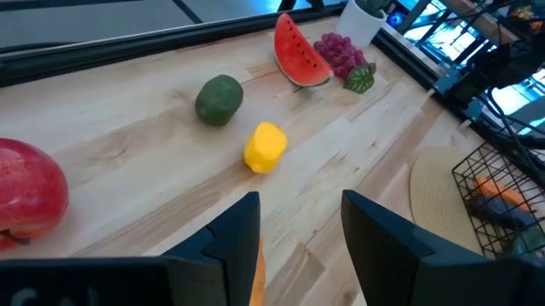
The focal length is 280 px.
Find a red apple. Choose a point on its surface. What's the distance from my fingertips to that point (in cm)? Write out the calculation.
Where the fingertips would meet: pixel (300, 204), depth: about 11.0 cm
Red apple: pixel (32, 179), depth: about 18.8 cm
Ahead = object depth - fingertip depth = 18.8 - 11.0 = 7.8 cm
Right of the fingertips: about -17.8 cm
Down from the fingertips: about -0.3 cm
Straight-line distance = sqrt(ahead^2 + right^2 + down^2) = sqrt(7.8^2 + (-17.8)^2 + (-0.3)^2) = 19.4 cm
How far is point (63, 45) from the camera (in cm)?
32.3
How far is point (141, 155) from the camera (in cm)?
29.6
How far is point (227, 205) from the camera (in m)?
0.302
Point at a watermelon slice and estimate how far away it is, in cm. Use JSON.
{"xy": [305, 68], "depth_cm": 44.1}
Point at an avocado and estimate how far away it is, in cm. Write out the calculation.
Pixel: (218, 101)
Edge pixels: (202, 89), (235, 111)
Apparent size = sqrt((235 - 202)^2 + (111 - 89)^2) = 40 px
Real size: about 4.7 cm
Distance from the camera = focal length * real size / apparent size = 280 * 4.7 / 40 = 32.9 cm
